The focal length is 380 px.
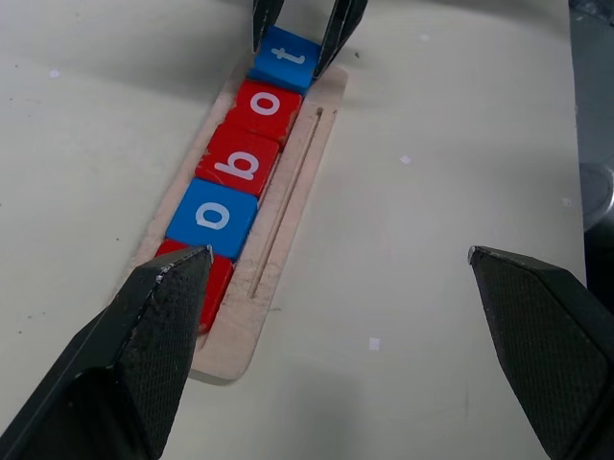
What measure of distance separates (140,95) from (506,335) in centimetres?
19.6

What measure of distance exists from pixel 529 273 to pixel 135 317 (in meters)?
0.075

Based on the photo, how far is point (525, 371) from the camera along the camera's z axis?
76 mm

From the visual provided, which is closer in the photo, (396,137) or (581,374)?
(581,374)

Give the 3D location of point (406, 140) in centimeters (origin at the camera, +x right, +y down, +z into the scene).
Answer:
(5.1, -4.7, 19.6)

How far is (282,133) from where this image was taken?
184 millimetres

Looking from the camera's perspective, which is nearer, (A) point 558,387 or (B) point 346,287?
(A) point 558,387

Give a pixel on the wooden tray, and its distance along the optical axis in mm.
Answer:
(293, 206), 172 mm

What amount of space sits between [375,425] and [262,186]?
0.353 feet

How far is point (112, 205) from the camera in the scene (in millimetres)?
169

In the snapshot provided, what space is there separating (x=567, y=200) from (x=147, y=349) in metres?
0.209

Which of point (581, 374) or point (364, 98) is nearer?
point (581, 374)

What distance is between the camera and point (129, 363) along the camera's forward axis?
0.199 ft

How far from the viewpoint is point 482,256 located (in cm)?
9.6

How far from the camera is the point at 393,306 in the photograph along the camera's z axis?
0.526 ft

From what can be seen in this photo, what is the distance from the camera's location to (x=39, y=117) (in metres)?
0.184

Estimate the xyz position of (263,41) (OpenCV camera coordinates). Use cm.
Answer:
(-2.2, -9.7, 19.3)

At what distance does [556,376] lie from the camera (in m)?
0.067
